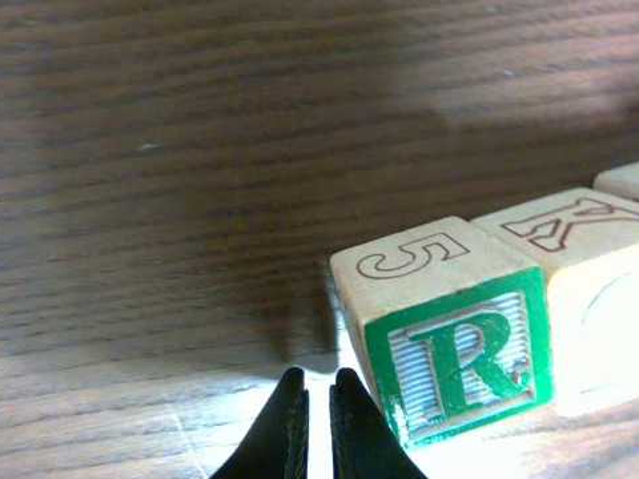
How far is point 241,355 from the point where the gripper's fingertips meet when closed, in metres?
0.018

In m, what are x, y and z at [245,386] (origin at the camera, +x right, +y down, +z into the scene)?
(-0.017, 0.035, 0.101)

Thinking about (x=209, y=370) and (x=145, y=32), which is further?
(x=209, y=370)

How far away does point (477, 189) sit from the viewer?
0.307 feet

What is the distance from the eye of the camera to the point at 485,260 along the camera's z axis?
0.073m

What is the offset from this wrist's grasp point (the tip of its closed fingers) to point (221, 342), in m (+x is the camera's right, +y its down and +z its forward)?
(-0.020, -0.011, 0.002)

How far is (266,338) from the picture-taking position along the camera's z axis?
0.098 metres

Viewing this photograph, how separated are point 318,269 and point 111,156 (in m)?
0.047

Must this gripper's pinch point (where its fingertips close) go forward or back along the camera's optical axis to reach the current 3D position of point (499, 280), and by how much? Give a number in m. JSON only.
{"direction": "back", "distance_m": 0.028}

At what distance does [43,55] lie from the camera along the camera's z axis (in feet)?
0.246

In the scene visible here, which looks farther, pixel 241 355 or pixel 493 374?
pixel 241 355

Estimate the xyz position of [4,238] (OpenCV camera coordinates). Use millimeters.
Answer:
(-62, 0, 84)

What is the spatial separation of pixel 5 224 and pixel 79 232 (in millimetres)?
14

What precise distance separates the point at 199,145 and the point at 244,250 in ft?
0.076

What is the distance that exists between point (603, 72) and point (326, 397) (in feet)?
0.308

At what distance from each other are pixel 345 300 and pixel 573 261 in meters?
0.037

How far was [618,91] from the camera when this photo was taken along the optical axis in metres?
0.091

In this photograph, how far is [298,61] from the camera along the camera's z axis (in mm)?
81

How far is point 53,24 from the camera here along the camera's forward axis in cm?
7.4

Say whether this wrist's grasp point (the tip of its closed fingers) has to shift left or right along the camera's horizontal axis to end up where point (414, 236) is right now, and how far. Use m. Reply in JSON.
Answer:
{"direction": "right", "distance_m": 0.021}

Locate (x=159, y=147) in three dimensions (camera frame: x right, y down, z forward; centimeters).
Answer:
(-3.1, -1.8, 8.2)

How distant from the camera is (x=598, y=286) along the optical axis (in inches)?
2.71

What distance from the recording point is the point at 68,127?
0.259 feet

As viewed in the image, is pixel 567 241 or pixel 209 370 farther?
pixel 209 370

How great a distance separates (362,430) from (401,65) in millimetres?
66
